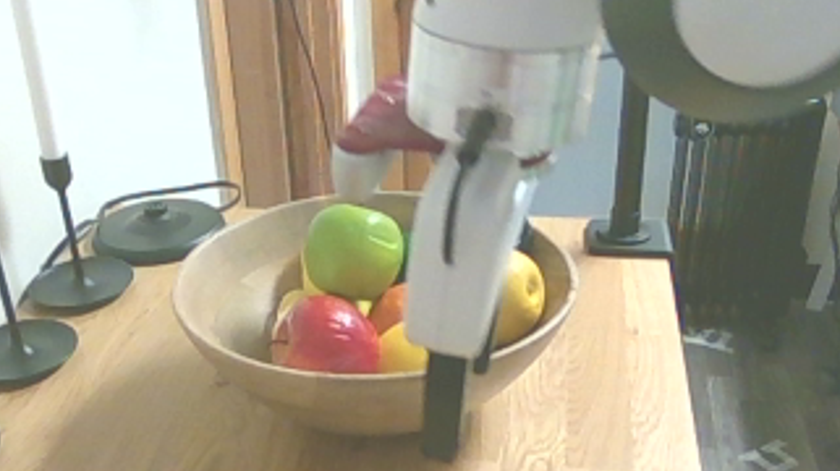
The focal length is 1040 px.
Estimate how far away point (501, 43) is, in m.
0.445
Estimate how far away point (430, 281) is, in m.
0.450
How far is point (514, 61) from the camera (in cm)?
44.8
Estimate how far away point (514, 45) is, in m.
0.445
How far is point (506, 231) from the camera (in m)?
0.486
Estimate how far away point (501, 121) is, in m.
0.462
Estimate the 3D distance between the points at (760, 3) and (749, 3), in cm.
0.3
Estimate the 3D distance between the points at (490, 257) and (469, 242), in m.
0.011
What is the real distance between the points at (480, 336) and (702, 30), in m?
0.164
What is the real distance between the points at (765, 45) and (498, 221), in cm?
13.1
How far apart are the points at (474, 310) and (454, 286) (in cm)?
1.4
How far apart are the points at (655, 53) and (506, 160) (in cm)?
11.7
